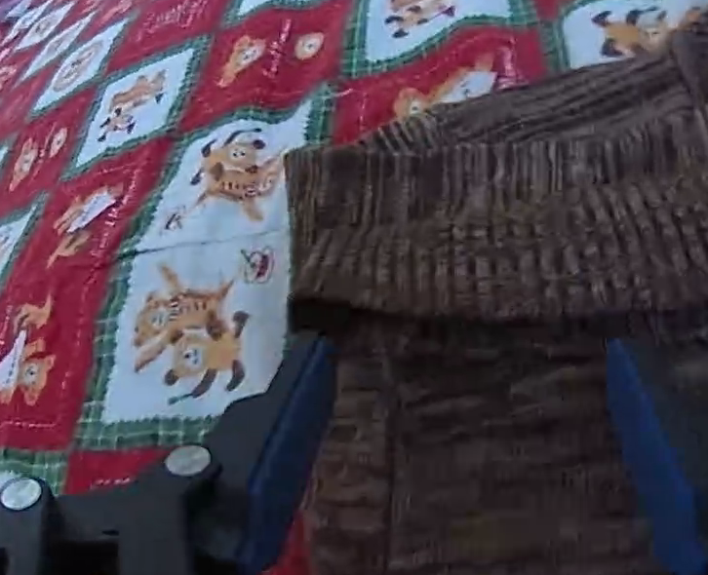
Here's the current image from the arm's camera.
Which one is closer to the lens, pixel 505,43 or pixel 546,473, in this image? Pixel 546,473.
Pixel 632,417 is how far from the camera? 9.2 cm.
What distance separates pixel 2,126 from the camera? 44.0 cm.
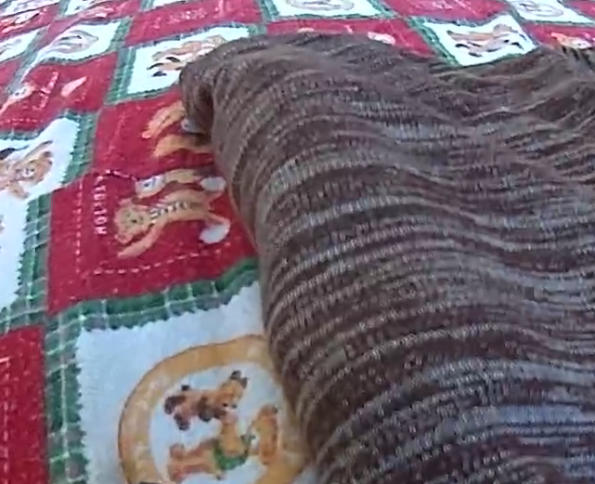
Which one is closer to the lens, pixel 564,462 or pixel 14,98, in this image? Pixel 564,462.
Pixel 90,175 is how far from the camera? 23.1 cm.
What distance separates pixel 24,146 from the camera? 26.4 cm.
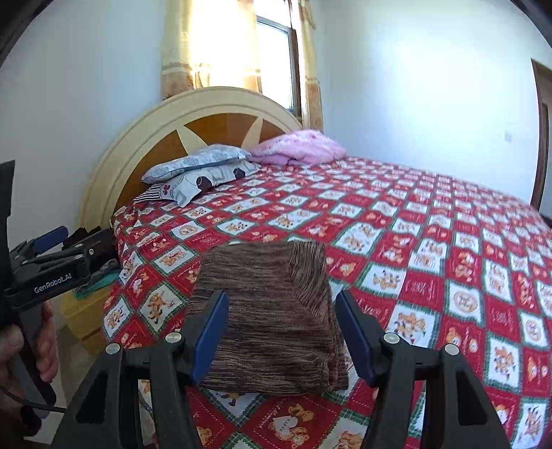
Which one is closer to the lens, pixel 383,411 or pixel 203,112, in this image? Pixel 383,411.
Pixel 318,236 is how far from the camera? 50.3 cm.
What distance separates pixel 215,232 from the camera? 54.4 cm.
